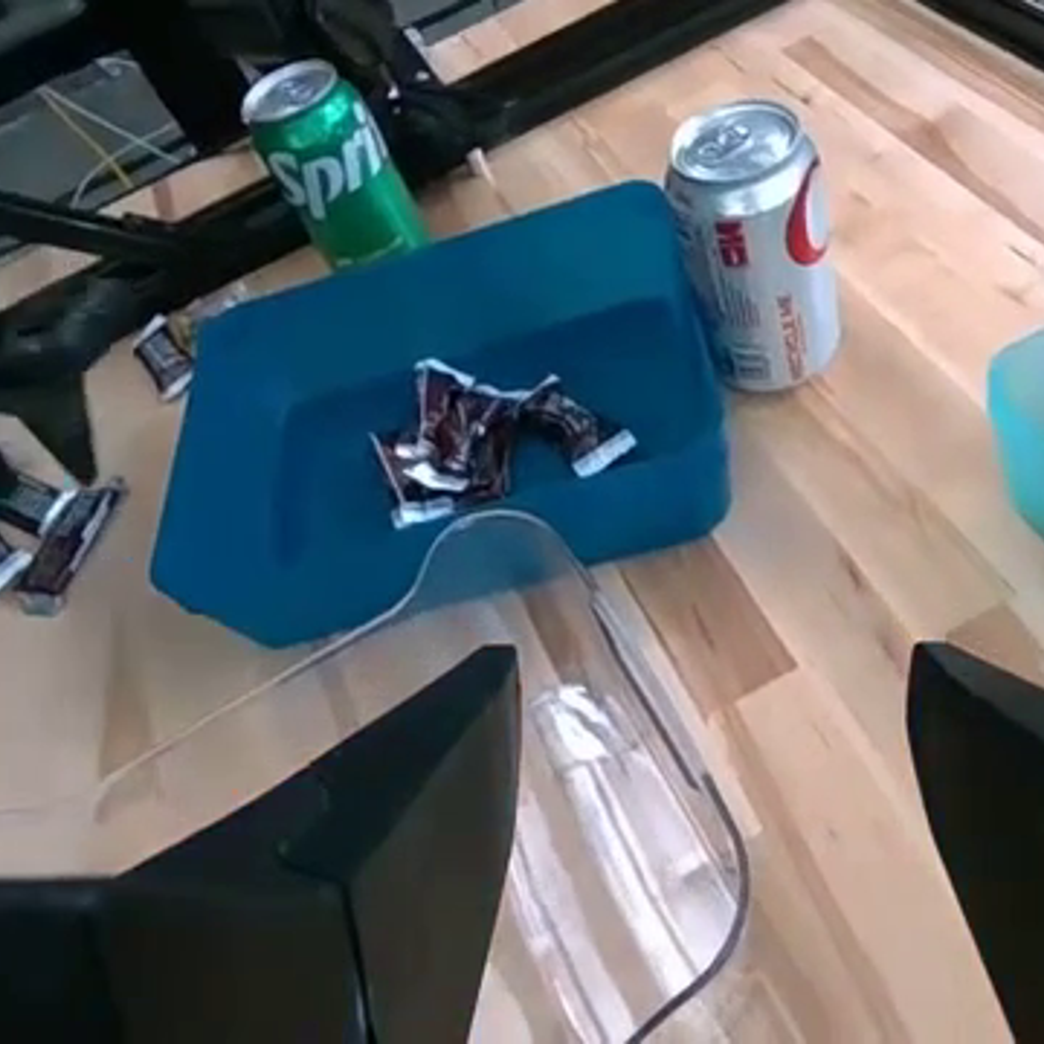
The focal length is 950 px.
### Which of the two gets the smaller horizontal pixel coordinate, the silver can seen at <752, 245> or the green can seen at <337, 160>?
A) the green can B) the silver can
A

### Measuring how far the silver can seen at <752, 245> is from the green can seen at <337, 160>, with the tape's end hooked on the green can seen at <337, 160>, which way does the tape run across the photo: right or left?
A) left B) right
B

